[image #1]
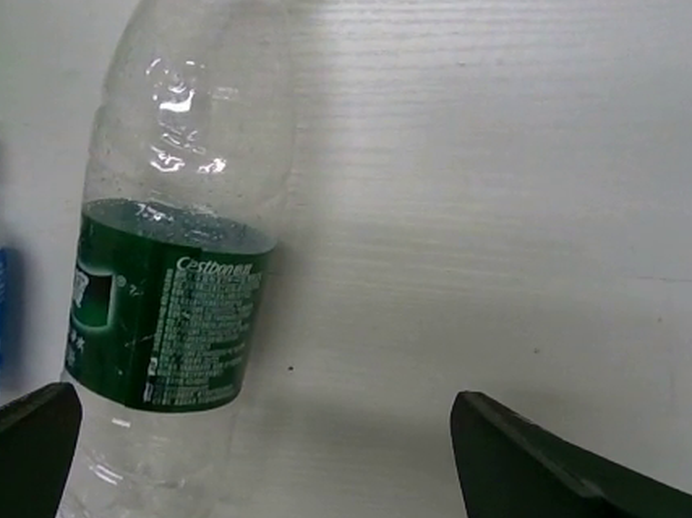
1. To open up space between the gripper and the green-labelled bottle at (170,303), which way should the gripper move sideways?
right
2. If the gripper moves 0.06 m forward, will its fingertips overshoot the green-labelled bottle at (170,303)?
yes
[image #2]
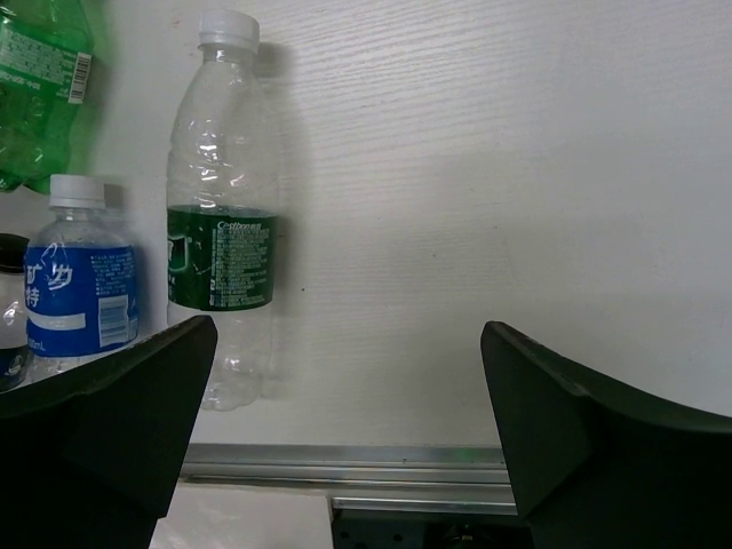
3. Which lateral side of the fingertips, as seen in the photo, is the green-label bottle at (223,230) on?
left
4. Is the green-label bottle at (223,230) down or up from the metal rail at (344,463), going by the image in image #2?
up
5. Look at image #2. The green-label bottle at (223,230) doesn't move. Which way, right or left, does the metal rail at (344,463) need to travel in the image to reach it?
left
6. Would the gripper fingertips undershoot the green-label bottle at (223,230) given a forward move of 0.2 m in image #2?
no
